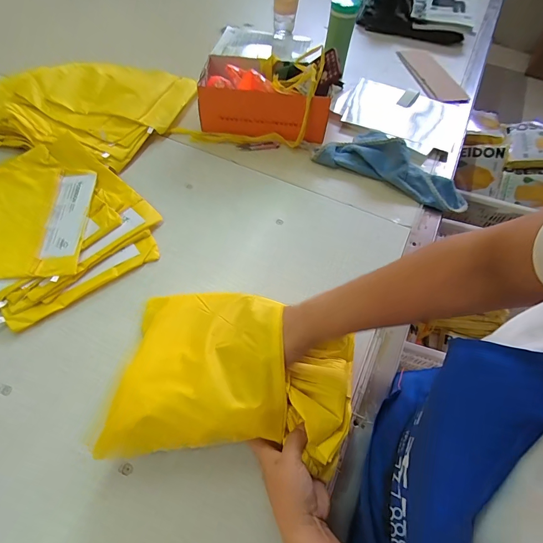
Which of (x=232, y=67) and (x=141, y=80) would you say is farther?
(x=141, y=80)

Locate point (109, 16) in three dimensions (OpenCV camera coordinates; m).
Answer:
(-0.668, -1.050, 1.368)

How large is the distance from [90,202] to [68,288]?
198 millimetres

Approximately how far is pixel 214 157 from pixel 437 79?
0.832 metres

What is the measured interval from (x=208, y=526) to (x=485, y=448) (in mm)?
370

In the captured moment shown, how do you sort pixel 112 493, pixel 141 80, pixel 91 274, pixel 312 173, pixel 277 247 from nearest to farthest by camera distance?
pixel 112 493, pixel 91 274, pixel 277 247, pixel 312 173, pixel 141 80

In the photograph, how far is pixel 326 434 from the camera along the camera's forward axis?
0.373m

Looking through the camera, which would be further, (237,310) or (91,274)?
(91,274)

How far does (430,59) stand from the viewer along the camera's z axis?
1.210 metres

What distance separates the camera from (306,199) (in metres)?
0.733

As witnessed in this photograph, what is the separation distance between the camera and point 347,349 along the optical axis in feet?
1.581

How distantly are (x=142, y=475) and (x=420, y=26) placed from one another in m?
1.686

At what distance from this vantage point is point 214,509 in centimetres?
42.1

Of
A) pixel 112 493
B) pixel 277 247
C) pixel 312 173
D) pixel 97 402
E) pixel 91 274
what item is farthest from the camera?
pixel 312 173

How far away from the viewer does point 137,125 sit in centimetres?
78.2

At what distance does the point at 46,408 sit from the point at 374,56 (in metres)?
1.426

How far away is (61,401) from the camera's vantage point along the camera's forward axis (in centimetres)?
47.3

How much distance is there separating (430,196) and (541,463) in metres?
0.674

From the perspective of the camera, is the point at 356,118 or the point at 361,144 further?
the point at 356,118

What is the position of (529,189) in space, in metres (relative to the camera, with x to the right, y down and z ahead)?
(1.220, -0.383, 1.610)

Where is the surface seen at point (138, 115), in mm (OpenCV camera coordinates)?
(-316, -368, 784)

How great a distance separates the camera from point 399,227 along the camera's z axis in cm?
71.7

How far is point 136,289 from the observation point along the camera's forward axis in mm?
573
